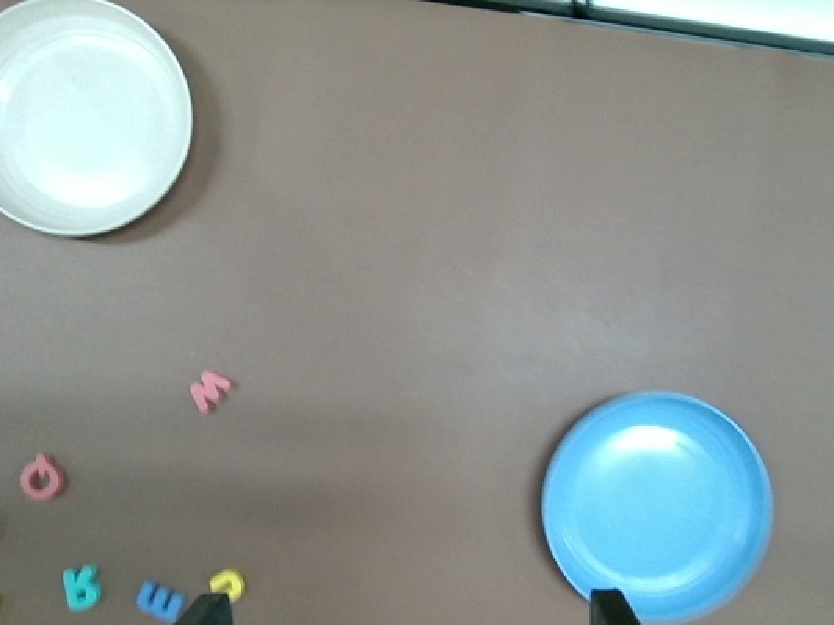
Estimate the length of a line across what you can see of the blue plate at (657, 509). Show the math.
True size ~ 19.9 cm
Edge pixels: (552, 460), (765, 550)
Size in the image = sqrt((765 - 552)**2 + (550 - 460)**2) = 231 px
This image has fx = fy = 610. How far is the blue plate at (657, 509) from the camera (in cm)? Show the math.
Depth = focal length * true size / size in the image = 610 * 19.9 / 231 = 52.5 cm
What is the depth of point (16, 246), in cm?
52.7
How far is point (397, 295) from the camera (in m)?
0.537
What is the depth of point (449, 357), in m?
0.539
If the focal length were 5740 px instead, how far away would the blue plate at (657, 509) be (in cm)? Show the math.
Depth = focal length * true size / size in the image = 5740 * 19.9 / 231 = 494.5 cm
